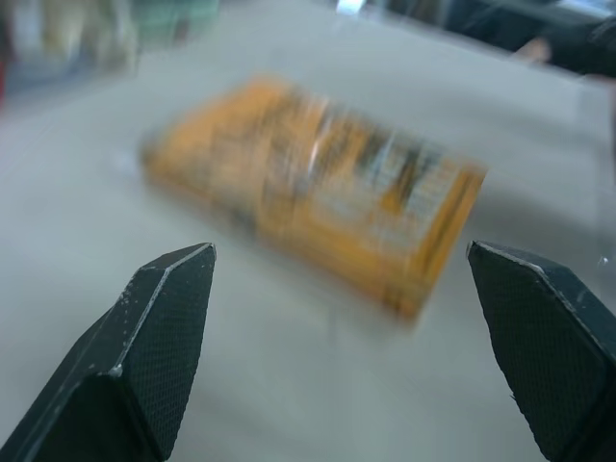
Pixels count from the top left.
**Question:** Find the distance between point (311, 177) and the camera.
**Answer:** 28.1 centimeters

**Question:** Find the distance between the orange book at (318, 188) and the camera.
**Answer:** 27.4 centimeters

**Question:** Find the distance between point (172, 306) and the camera.
**Answer:** 7.2 centimeters

**Question:** Find the distance between point (332, 314) and the camera.
**Answer:** 22.9 centimeters

**Question:** Find the distance between point (511, 323) and the camera.
**Answer:** 8.1 centimeters

**Question:** Find the distance between point (553, 430) and the camera.
**Answer:** 6.6 centimeters

**Question:** Calculate the distance from point (311, 177) to the orange book at (318, 188).
**Answer:** 1.2 centimeters

**Question:** Find the distance between point (171, 294) and the camera.
**Answer:** 7.2 centimeters

